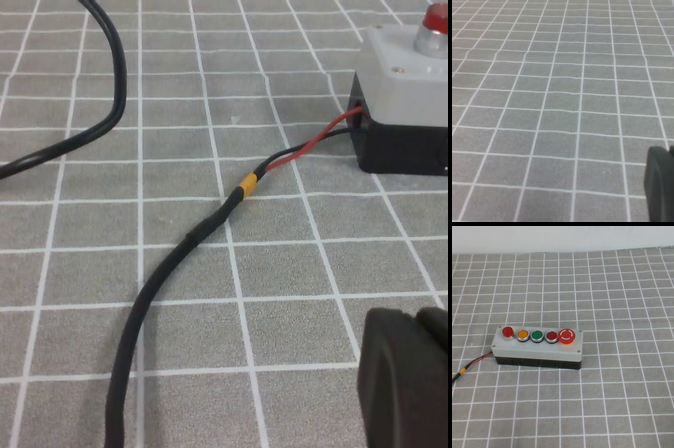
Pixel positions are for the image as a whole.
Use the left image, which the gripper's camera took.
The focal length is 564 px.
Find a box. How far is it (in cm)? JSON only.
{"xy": [420, 89], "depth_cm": 31.7}
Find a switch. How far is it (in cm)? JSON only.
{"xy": [445, 19], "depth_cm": 31.5}
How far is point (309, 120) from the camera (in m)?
0.400
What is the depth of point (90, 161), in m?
0.363
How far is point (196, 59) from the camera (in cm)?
46.7
